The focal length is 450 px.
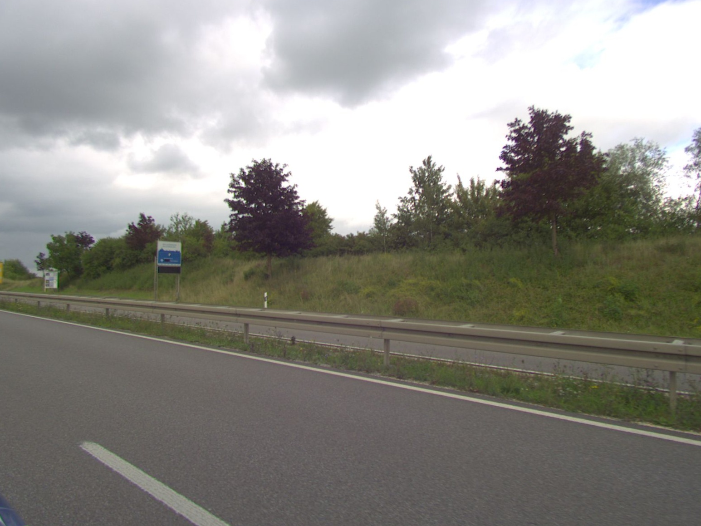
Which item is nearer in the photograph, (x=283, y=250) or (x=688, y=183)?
(x=688, y=183)

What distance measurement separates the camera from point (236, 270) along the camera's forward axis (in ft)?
146

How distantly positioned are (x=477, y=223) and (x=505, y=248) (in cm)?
423

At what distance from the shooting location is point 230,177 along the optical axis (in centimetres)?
3391

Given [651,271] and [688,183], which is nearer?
[651,271]

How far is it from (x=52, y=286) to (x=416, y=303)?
69.6m

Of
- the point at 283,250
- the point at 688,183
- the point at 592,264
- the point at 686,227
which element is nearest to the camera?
the point at 592,264

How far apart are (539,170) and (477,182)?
9695 millimetres

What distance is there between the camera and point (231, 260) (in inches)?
2134

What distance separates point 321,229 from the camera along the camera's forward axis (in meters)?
45.3

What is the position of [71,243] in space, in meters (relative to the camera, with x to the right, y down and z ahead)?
(-45.67, -3.17, 73.07)

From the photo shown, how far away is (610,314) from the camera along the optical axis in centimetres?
1743

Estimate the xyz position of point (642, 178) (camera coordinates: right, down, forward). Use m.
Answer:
(16.10, -4.52, 25.35)

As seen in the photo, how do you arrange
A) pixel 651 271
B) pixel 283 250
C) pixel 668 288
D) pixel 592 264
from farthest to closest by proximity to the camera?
pixel 283 250, pixel 592 264, pixel 651 271, pixel 668 288

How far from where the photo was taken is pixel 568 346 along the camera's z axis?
18.3ft

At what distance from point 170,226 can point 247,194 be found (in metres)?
44.1

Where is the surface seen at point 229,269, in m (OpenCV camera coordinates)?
(-12.38, 0.66, 45.98)

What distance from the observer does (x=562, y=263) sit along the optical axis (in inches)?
847

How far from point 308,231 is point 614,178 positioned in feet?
69.0

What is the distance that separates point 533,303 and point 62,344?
692 inches

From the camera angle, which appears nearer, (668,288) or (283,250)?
(668,288)

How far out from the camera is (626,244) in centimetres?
2220

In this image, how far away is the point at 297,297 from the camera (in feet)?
96.7
